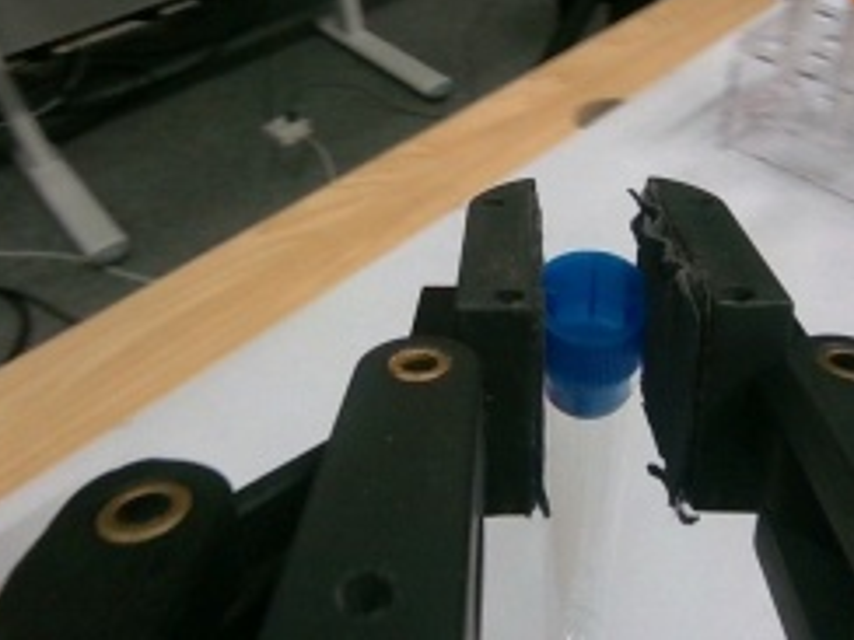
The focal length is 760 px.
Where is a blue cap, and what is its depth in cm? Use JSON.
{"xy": [589, 330], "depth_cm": 9.1}
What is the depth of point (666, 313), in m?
0.09
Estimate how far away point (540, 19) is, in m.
1.96
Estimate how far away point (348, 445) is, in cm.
6.1
